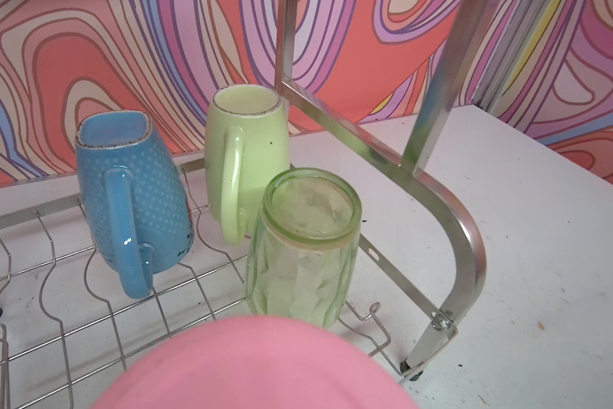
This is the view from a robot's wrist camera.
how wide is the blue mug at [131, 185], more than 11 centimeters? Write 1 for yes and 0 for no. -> 0
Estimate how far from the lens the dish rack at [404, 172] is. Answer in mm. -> 202 millimeters
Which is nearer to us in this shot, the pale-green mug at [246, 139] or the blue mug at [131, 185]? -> The blue mug
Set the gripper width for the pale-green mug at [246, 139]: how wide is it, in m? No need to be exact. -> 0.07 meters
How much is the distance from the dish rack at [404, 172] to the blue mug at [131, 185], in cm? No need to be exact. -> 18 centimeters
